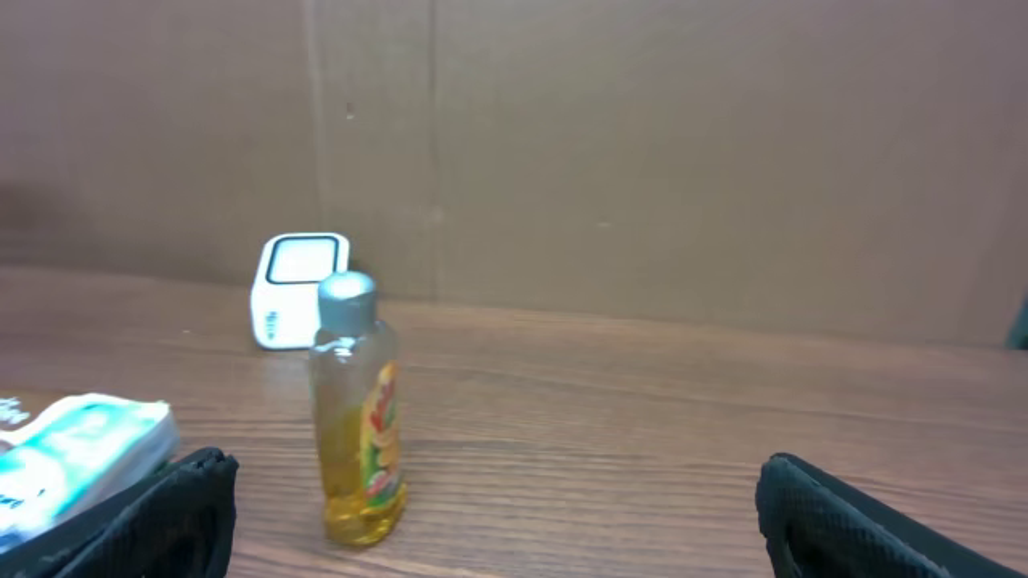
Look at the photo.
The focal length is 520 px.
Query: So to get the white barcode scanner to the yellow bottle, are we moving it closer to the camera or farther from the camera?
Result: closer
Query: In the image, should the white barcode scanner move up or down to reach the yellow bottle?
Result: down
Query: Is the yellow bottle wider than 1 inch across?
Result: yep
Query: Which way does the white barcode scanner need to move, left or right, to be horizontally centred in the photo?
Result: right
